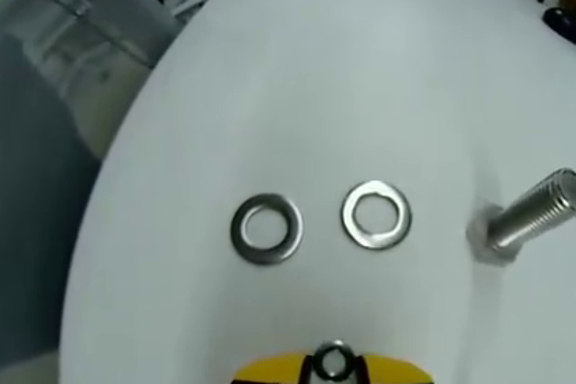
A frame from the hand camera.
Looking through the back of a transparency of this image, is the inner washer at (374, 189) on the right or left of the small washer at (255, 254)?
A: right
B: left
B: left
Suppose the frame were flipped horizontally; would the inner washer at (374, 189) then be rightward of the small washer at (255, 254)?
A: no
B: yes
A: no
